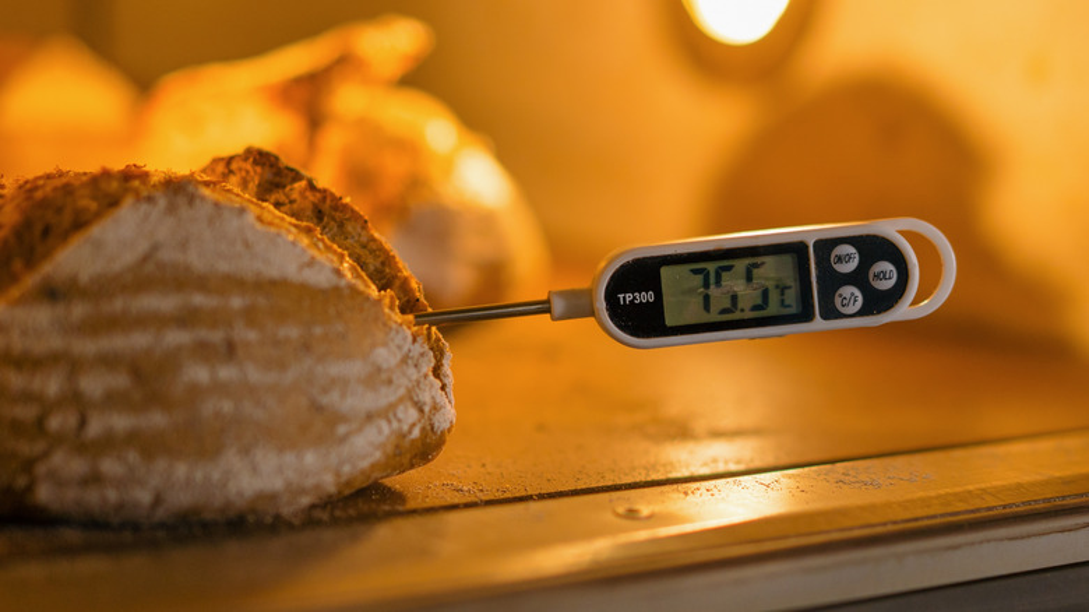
The baked loaf in background near (362, 153) is how far from the camera? Roughly is fine. Reply in plain English.
Seen from the camera, the baked loaf in background near (362, 153) lies at a depth of 429 millimeters.
Roughly how far is the baked loaf in background near (362, 153) from the metal probe needle near (517, 309) in the actual scene? Roughly is fine. Reply in plain English.
The 3D distance between the baked loaf in background near (362, 153) and the metal probe needle near (517, 309) comes to 193 millimeters.
Give the depth of the metal probe needle near (517, 309) relative to the camera. Roughly is fine. Reply in plain English.
Along the camera's viewing axis, the metal probe needle near (517, 309) is 253 millimeters out.
